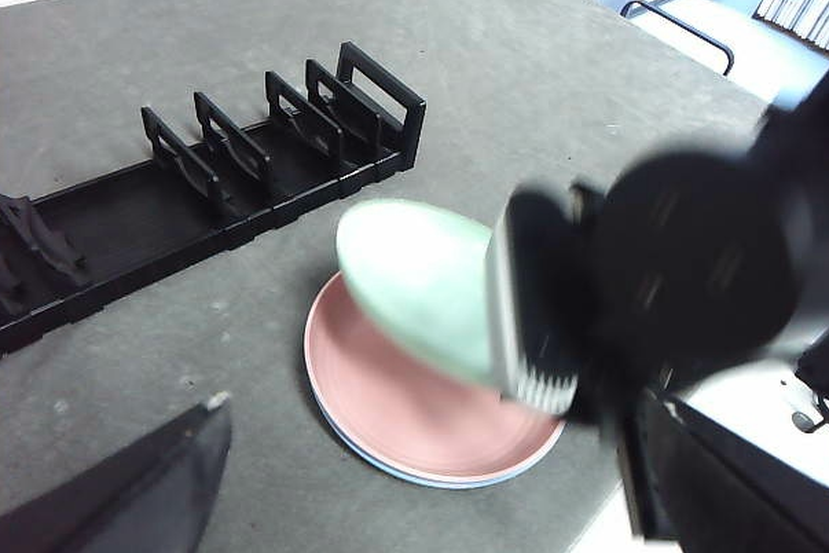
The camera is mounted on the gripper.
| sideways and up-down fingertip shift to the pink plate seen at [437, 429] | left: 0.001 metres, then down: 0.199 metres |
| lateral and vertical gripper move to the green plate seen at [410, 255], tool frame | left: 0.020 metres, then down: 0.073 metres |
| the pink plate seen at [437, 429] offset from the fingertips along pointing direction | 0.270 metres |
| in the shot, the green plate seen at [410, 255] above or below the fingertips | above |
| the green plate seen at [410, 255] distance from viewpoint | 0.419 metres |
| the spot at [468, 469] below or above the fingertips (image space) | below |
